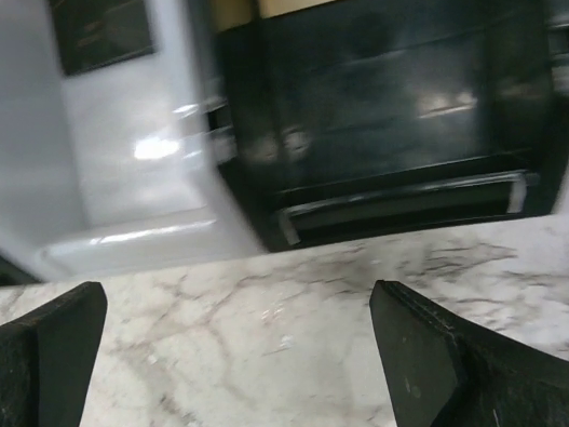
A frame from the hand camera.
Question: Guess how far pixel (387, 261) is from the lens. Answer in cm. Just the number.
Answer: 23.3

Question: In this picture, how far from the camera is pixel (501, 188) in cm? Just the number.
Answer: 18.0

Question: Which has the larger depth value, pixel (190, 76) or pixel (402, 305)?
Answer: pixel (190, 76)

Question: How far is pixel (451, 262) from where the picture was taken in cm? Just the number.
Answer: 22.6

